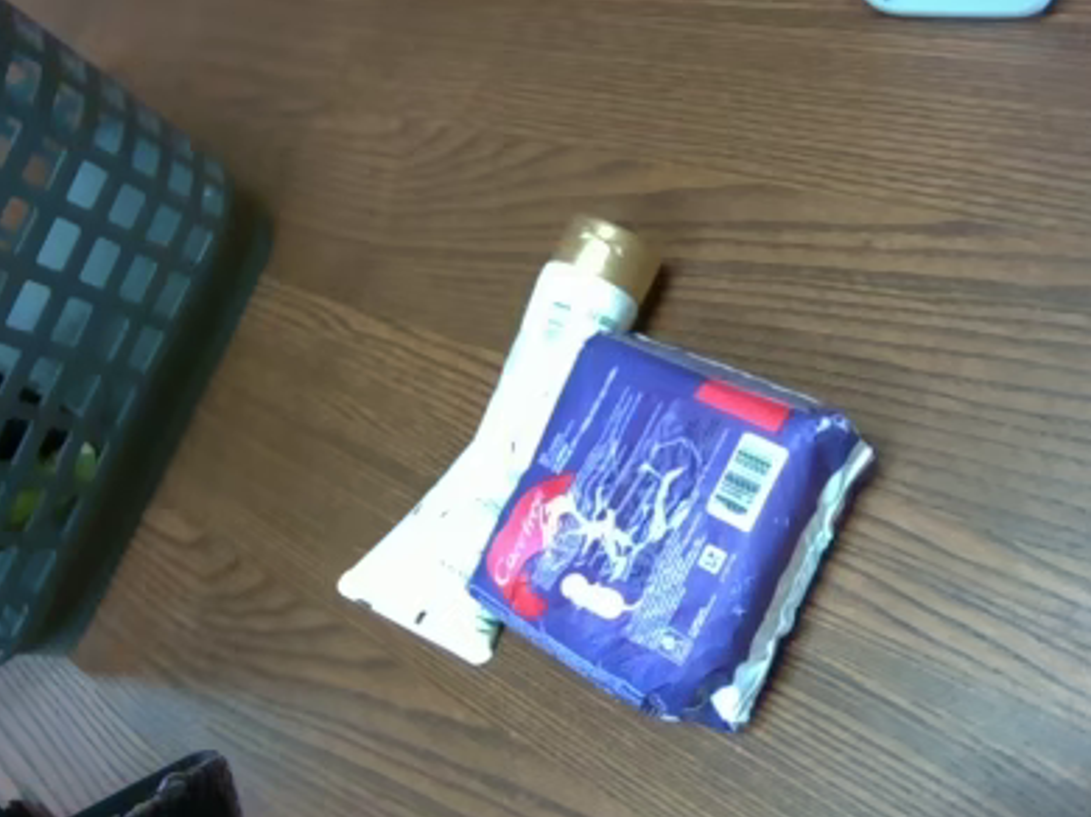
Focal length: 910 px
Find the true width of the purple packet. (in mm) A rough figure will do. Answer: 122
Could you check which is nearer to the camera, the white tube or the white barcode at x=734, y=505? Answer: white barcode
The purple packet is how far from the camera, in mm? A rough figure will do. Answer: 339
